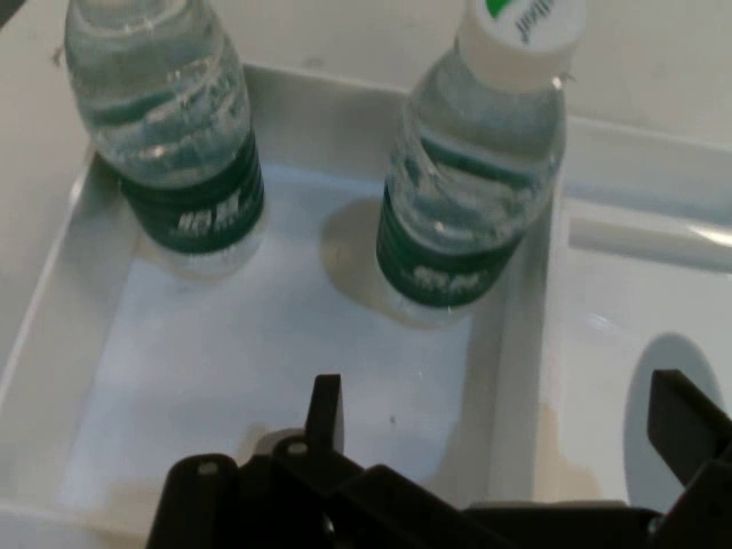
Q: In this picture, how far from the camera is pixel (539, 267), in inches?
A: Roughly 12 inches from the viewpoint.
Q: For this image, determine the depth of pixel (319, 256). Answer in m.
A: It's 0.36 meters away.
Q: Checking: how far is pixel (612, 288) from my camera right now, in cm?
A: I'd estimate 28 centimeters.
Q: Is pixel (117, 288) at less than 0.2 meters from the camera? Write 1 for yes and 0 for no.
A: 0
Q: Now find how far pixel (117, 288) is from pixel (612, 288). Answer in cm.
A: Roughly 23 centimeters.
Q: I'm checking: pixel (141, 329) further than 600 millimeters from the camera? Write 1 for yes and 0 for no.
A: 0
